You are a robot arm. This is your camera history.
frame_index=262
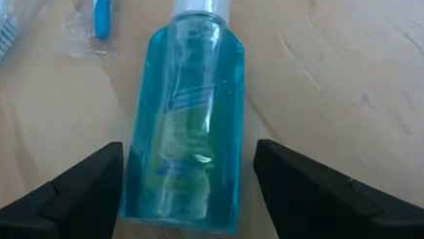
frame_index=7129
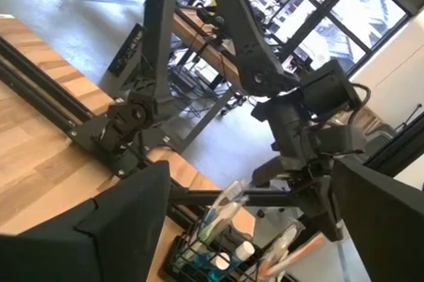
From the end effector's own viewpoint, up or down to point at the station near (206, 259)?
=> down
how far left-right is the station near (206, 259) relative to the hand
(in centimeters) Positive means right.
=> -4.2
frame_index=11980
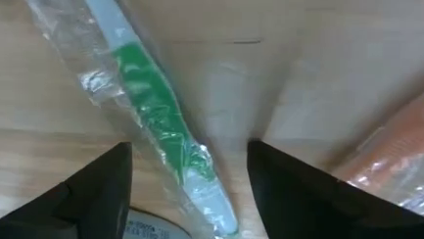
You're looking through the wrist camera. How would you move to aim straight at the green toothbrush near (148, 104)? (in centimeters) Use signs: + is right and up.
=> [-1.5, 2.1]
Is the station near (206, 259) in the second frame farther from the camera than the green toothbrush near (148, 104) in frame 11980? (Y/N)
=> Y.
